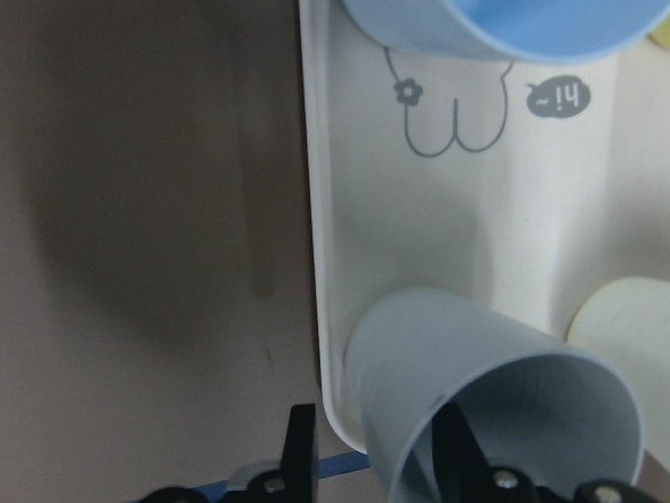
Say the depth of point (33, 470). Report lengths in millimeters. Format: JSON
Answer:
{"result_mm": 195}
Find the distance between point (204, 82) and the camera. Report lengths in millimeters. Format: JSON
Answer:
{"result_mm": 175}
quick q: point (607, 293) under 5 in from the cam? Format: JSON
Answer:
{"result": false}
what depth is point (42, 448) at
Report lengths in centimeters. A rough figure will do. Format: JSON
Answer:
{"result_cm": 19}
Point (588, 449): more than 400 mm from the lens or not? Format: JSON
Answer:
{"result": false}
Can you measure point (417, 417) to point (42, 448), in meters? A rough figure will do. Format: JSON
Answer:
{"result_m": 0.14}
